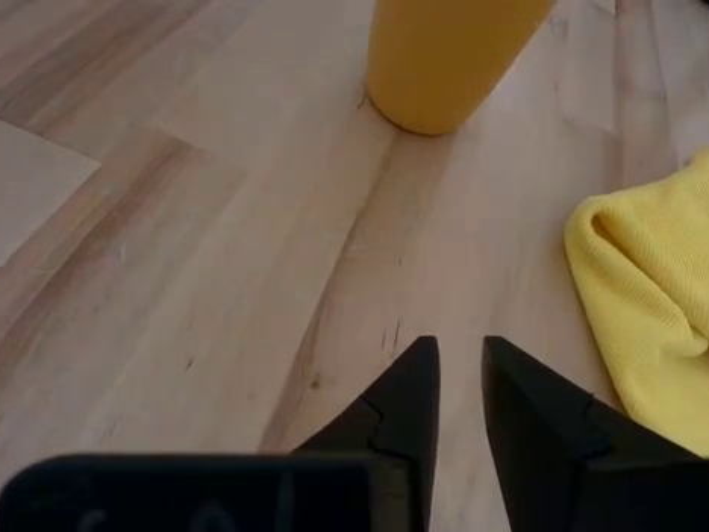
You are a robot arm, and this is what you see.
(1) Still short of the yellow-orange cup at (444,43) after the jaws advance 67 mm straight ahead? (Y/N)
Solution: Y
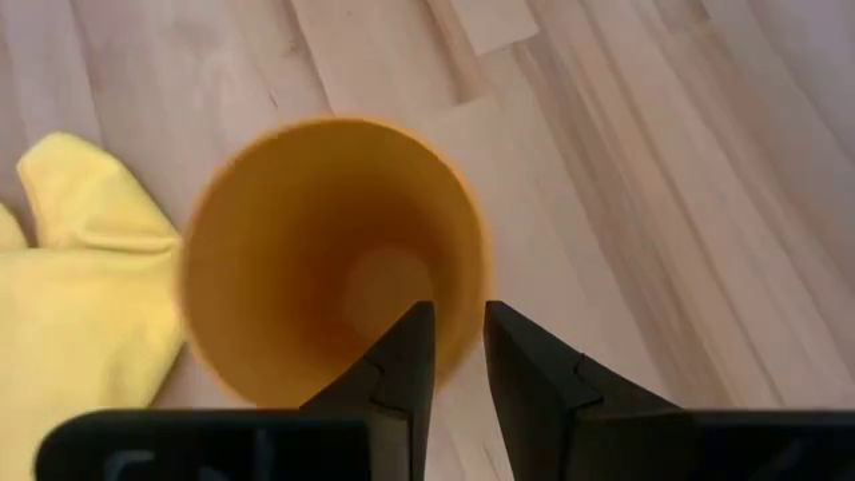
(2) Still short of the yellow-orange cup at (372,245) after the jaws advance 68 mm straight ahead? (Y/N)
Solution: Y
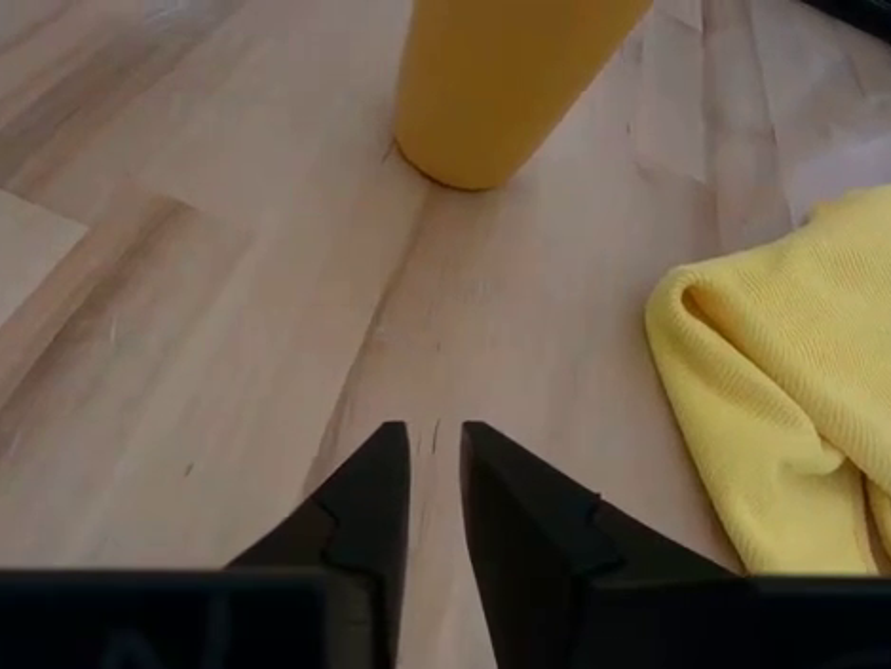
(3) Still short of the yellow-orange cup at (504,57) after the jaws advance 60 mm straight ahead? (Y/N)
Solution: Y
